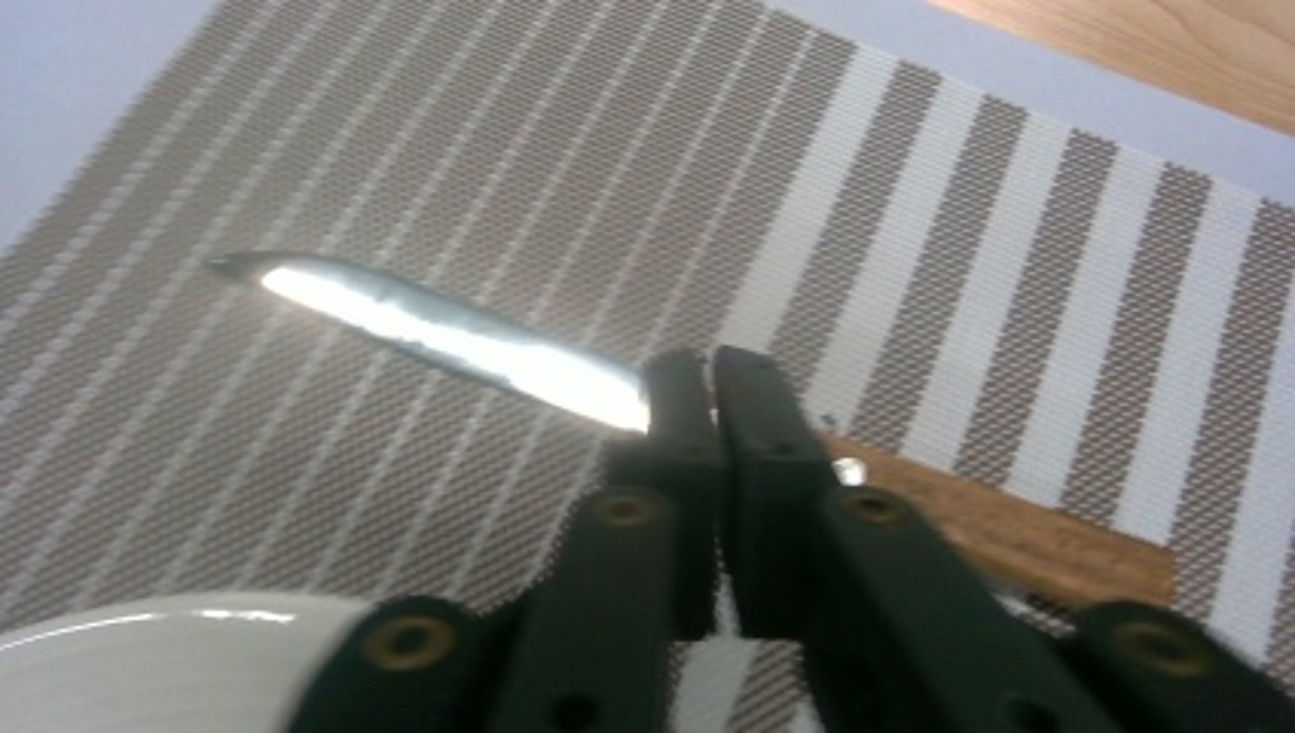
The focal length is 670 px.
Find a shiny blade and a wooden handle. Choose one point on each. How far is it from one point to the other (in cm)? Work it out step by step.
Shiny blade: pixel (435, 334), depth ≈ 14.6 cm
Wooden handle: pixel (1015, 539), depth ≈ 12.3 cm
Gap across the image ≈ 12.1 cm
Depth gap = 14.6 − 12.3 = 2.3 cm
Total distance = √(gap across the image² + depth gap²) = √(12.1² + 2.3²) = 12.3 cm
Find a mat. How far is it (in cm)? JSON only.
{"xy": [532, 184], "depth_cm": 15.7}
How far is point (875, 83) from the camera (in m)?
0.165
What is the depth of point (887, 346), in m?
0.146
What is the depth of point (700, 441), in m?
0.081
